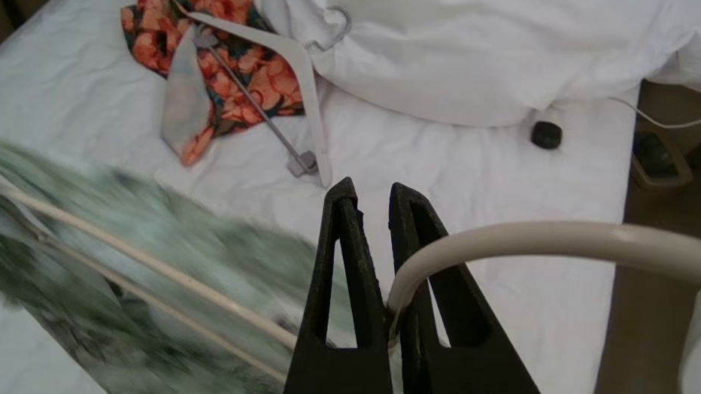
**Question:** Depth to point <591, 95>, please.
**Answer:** approx. 0.885 metres

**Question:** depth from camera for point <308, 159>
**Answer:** approx. 0.850 metres

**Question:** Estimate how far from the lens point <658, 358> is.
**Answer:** approx. 1.356 metres

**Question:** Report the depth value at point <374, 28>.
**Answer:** approx. 0.839 metres

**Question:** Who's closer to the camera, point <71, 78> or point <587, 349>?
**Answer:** point <587, 349>

